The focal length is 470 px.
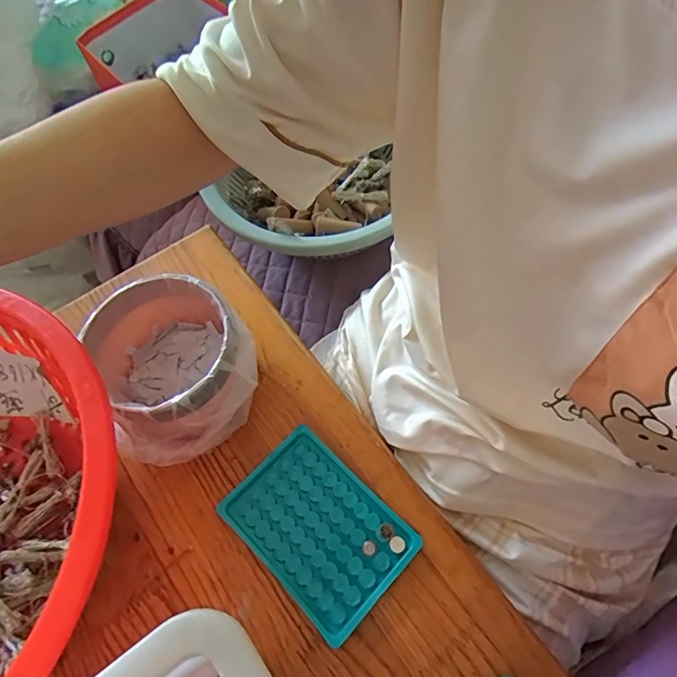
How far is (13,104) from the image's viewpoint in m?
0.657

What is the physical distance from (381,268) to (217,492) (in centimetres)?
30.8

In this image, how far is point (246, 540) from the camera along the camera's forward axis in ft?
1.178

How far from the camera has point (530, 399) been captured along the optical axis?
0.310 meters

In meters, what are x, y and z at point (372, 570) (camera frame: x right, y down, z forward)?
(0.025, 0.169, 0.343)

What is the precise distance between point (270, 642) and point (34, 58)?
80.6 centimetres

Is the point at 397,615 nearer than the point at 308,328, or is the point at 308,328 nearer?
the point at 397,615

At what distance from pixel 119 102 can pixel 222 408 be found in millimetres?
216

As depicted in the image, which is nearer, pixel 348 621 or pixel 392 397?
pixel 348 621

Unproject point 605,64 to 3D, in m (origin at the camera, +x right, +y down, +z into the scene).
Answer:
(0.111, -0.113, 0.195)

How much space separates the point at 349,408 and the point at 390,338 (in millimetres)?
70

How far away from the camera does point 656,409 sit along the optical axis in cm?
21.6

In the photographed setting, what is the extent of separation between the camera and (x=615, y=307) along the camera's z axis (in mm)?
237

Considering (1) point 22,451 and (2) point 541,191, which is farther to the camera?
(1) point 22,451

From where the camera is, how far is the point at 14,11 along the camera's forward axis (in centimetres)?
64.9

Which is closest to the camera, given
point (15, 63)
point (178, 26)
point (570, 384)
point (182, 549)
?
point (570, 384)

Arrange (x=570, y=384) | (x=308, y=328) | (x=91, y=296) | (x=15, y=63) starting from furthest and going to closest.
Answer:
(x=15, y=63)
(x=308, y=328)
(x=91, y=296)
(x=570, y=384)

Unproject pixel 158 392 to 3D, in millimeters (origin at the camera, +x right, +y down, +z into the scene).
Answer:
(-156, 47, 408)

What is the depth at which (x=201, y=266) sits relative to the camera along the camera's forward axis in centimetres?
48.0

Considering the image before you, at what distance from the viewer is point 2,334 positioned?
356mm

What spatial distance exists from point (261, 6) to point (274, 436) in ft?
0.985

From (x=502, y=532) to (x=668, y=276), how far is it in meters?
0.255

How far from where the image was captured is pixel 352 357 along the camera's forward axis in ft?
1.457
